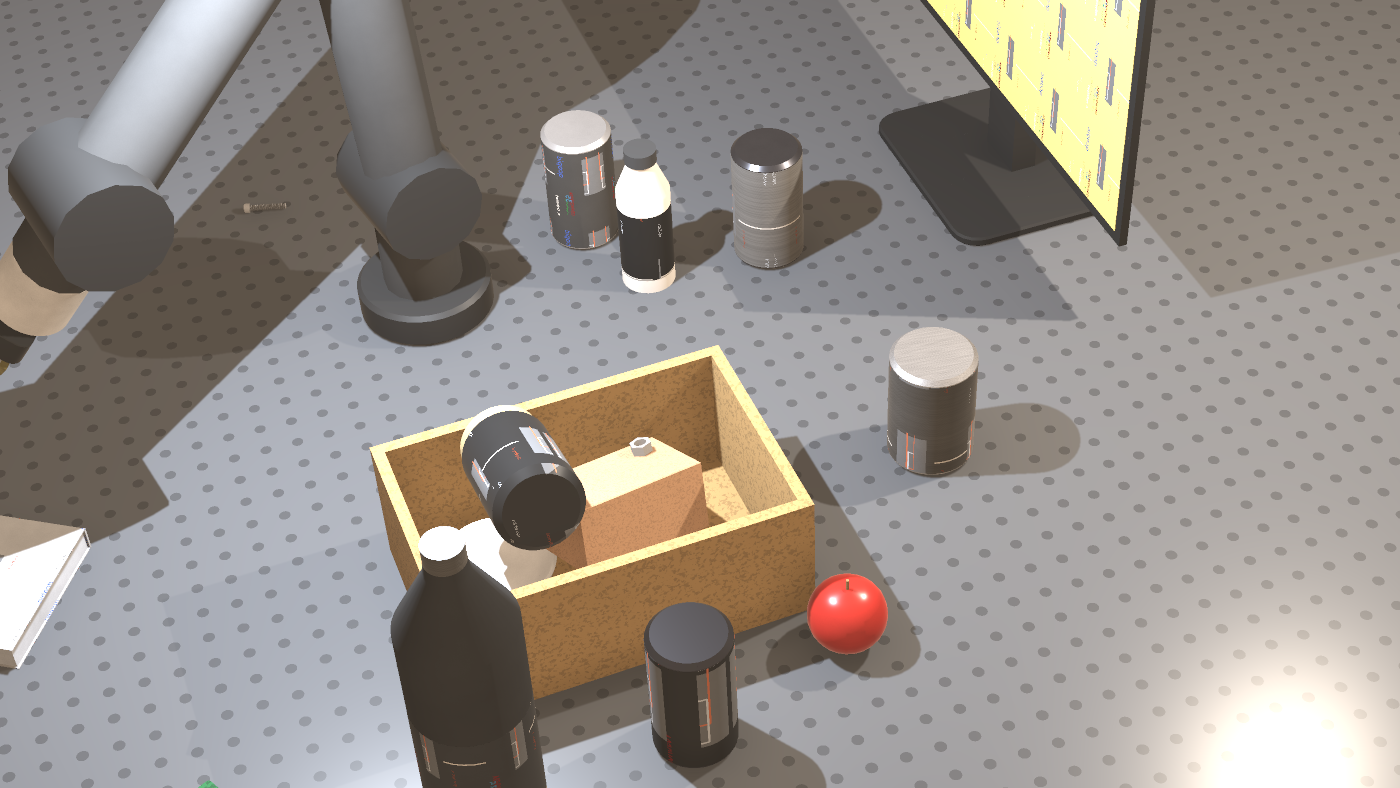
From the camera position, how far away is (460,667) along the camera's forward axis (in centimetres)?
144.7

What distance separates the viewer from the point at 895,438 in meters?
1.875

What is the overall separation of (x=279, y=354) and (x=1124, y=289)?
782mm

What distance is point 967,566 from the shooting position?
1.809m

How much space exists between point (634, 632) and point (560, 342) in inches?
15.54

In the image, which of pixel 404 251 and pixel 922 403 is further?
pixel 404 251

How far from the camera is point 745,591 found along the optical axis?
5.701 feet

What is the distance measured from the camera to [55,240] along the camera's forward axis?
1634mm

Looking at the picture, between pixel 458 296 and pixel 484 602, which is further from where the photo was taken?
pixel 458 296

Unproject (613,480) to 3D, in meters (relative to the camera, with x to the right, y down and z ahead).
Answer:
(-0.069, 0.069, 1.764)

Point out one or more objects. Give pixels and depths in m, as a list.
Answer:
- nut (641,446): 1.794 m
- bolt (263,207): 2.183 m

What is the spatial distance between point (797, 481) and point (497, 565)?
27.3 cm

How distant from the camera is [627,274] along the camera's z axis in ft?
6.788

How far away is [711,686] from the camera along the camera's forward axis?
63.26 inches

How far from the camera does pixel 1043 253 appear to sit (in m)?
2.092

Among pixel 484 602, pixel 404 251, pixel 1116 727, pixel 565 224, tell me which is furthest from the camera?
pixel 565 224

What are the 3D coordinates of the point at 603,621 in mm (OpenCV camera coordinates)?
(-74, 175, 1697)

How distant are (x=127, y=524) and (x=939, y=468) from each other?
692 millimetres
